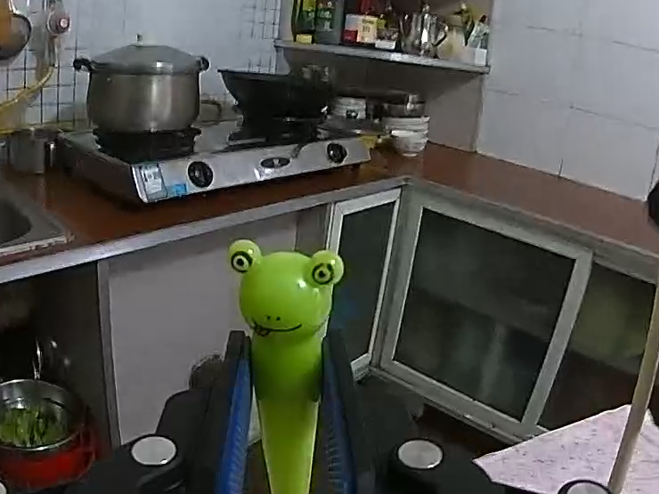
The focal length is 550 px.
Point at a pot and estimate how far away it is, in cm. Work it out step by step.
Location: (143, 86)
Opposite edges: (89, 87), (199, 85)
Size in pixels = √((199 − 89)² + (87 − 85)²) = 110 px
Actual size ≈ 22.7 cm
Depth = focal length × actual size ÷ size in pixels = 550 × 22.7 ÷ 110 = 113.5 cm
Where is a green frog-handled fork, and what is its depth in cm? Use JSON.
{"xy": [287, 291], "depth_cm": 11.0}
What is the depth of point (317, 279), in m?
0.113
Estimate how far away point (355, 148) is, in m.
1.398
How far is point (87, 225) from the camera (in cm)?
90.8
